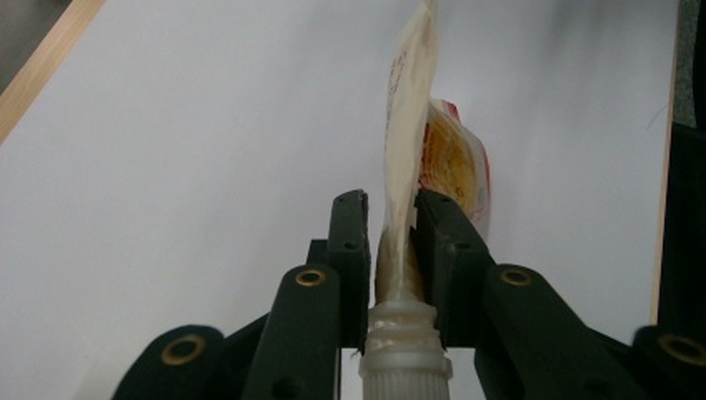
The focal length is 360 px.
Of the pair the pouch at (408,192) and pixel (282,159), the one farther out is pixel (282,159).
The z-distance from the camera to pixel (187,72) is 0.305 meters.
The camera sees pixel (260,239) at a depth of 0.236 meters.
